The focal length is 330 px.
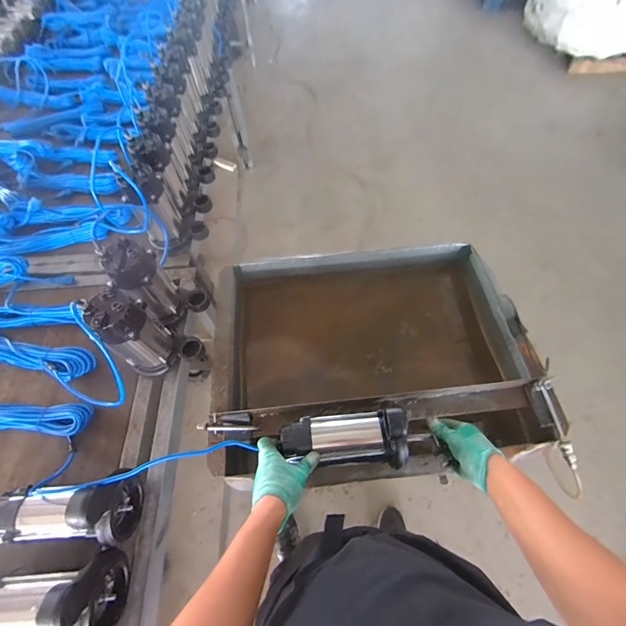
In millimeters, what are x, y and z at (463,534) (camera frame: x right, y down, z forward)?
(574, 845, 1247)

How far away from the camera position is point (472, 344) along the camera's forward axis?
0.977 meters

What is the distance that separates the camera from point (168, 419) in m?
0.725

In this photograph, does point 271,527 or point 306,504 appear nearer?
point 271,527

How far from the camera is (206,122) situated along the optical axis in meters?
1.220

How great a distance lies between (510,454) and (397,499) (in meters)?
0.841

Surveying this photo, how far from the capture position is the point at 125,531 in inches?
23.95

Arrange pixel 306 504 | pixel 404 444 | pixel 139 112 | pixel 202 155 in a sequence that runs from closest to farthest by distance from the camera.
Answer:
pixel 404 444
pixel 139 112
pixel 202 155
pixel 306 504

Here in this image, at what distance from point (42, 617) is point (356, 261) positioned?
2.972 feet

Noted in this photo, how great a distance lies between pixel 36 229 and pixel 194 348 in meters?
0.670

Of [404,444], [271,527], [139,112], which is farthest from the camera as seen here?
[139,112]

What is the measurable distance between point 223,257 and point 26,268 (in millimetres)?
1020

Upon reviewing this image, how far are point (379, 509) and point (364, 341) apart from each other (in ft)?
2.594

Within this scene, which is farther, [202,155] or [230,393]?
[202,155]

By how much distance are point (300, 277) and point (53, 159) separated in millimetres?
955

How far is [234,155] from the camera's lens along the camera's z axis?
86.69 inches

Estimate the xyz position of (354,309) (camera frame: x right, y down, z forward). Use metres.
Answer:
(0.124, -0.011, 0.985)

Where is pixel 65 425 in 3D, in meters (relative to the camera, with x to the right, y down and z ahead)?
(-0.526, 0.239, 0.695)

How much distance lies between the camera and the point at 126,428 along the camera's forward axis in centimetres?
73.5

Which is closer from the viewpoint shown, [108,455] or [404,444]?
[404,444]

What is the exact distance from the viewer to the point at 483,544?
1214 mm

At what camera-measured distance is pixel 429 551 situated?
0.424m

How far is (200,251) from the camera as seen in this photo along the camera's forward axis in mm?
1915
